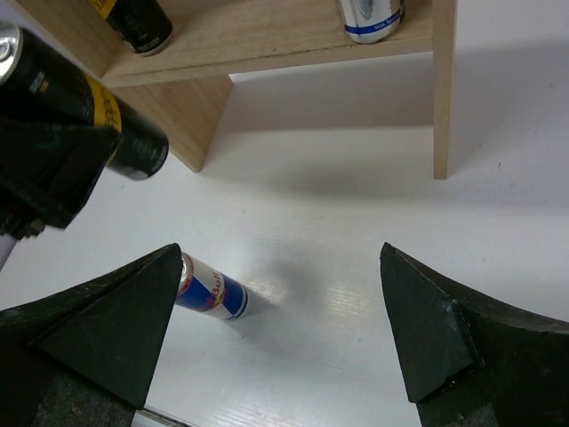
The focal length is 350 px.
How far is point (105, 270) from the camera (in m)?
0.57
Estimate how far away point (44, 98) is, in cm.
21.4
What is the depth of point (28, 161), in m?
0.20
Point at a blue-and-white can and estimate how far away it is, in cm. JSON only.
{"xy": [370, 20], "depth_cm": 26.1}
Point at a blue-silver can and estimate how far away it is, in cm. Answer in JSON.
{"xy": [206, 291], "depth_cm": 37.9}
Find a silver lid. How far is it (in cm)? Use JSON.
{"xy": [14, 48], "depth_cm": 19.9}
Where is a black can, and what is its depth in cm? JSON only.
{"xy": [44, 89], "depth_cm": 21.2}
